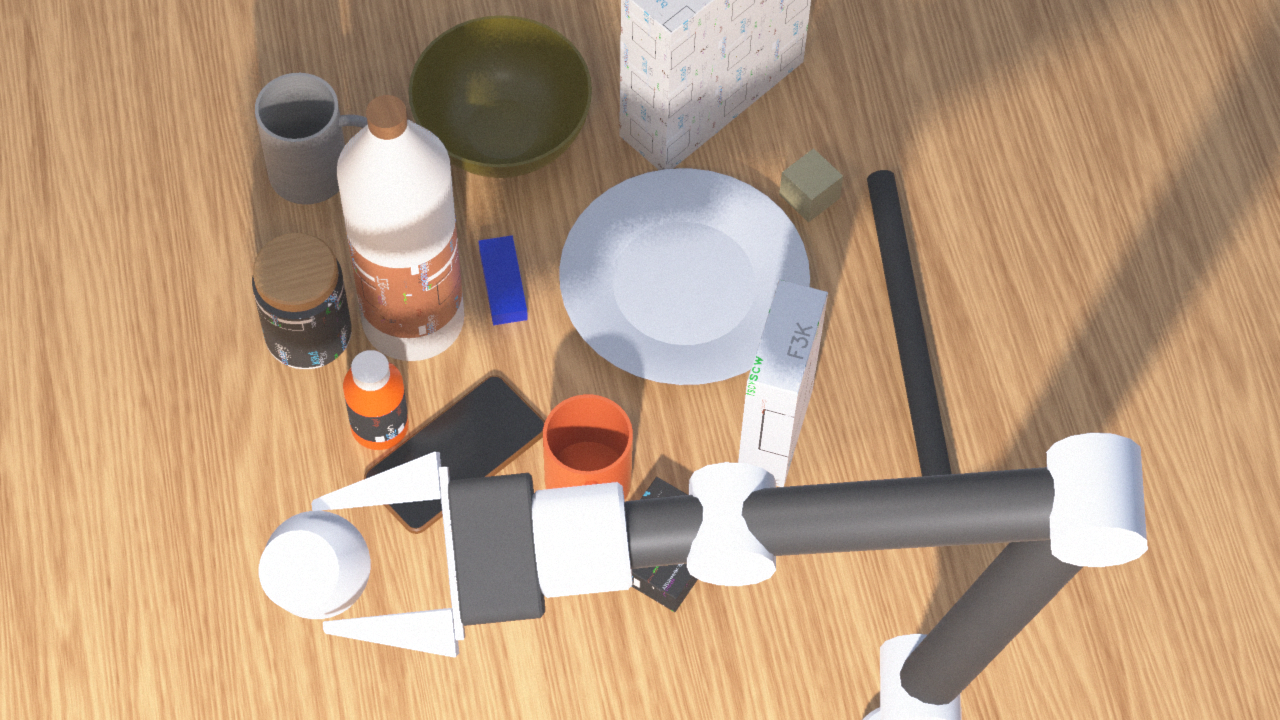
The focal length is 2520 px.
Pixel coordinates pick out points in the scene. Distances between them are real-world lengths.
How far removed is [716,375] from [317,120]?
42.4cm

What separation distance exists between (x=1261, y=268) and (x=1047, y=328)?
0.201 meters

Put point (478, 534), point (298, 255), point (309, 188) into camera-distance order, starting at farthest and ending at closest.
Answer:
point (309, 188)
point (298, 255)
point (478, 534)

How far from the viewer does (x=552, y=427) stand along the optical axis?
2.041m

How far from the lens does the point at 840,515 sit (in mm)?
1611

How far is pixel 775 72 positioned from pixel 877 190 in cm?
15.2

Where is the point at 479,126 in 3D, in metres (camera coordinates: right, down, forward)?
(-0.143, -0.208, 2.250)

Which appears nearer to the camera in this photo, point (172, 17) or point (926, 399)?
point (926, 399)

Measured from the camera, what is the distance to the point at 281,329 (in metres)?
2.073

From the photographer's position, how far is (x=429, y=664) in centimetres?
201.0

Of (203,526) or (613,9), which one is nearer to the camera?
(203,526)

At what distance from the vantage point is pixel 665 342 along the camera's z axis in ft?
7.047

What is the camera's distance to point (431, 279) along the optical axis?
2.035 meters

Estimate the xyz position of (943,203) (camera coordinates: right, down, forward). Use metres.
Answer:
(0.268, -0.138, 2.223)

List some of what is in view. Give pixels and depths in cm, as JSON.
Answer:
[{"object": "jar", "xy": [301, 301], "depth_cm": 203.8}, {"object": "cube", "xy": [811, 185], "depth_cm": 218.5}]

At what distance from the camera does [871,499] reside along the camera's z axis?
1.602 m

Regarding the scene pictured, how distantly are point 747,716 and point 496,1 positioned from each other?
2.385 ft

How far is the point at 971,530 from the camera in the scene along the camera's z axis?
1.569 m
